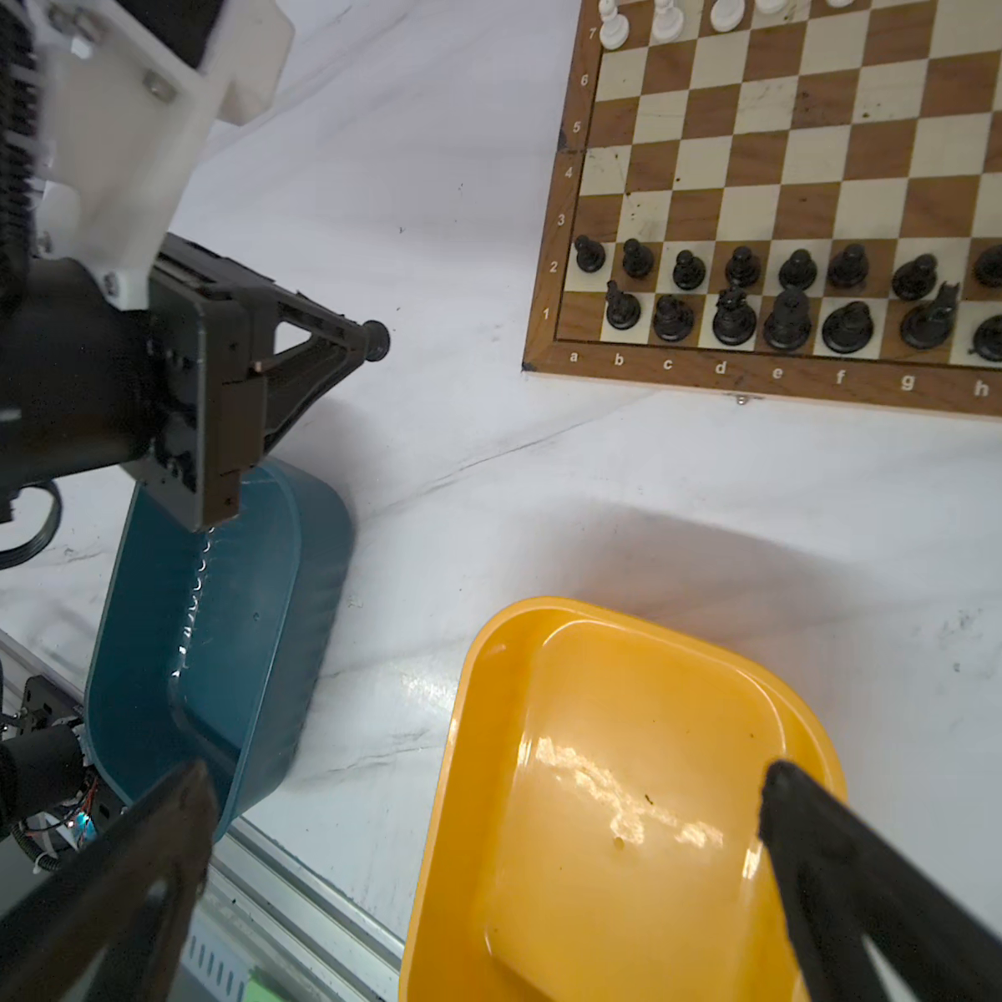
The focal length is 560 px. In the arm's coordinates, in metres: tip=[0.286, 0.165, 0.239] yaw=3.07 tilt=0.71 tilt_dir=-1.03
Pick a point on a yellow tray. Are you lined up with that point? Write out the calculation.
Yellow tray: at (594, 874)
Spot straight below the gripper: (644, 636)
Error right in the image ≈ -0.041 m
Error up in the image ≈ -0.130 m
Image right, in the arm's axes = (cos(yaw), sin(yaw)) = (cos(3.07), sin(3.07)) = (-0.997, 0.072)
Image up, in the arm's axes = (-sin(yaw), cos(yaw)) = (-0.072, -0.997)
Move = error right · image right + error up · image up = -0.041 · (-0.997, 0.072) + (-0.130) · (-0.072, -0.997) = (0.050, 0.127) m
Target = tip + move = (0.286, 0.165) + (0.050, 0.127) = (0.336, 0.292) m
Length of the move = √(0.050² + 0.127²) = 0.136 m
Lined up (within 0.02 m)? 0.136 ≥ 0.02, so no
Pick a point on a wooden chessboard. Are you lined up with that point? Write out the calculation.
Wooden chessboard: at (900, 127)
Spot straight below the gripper: (644, 636)
Error right in the image ≈ 0.111 m
Error up in the image ≈ 0.210 m
Image right, in the arm's axes = (cos(yaw), sin(yaw)) = (cos(3.07), sin(3.07)) = (-0.997, 0.072)
Image up, in the arm's axes = (-sin(yaw), cos(yaw)) = (-0.072, -0.997)
Move = error right · image right + error up · image up = 0.111 · (-0.997, 0.072) + 0.210 · (-0.072, -0.997) = (-0.126, -0.201) m
Target = tip + move = (0.286, 0.165) + (-0.126, -0.201) = (0.160, -0.036) m
Length of the move = √((-0.126)² + (-0.201)²) = 0.237 m
Lined up (within 0.02 m)? 0.237 ≥ 0.02, so no
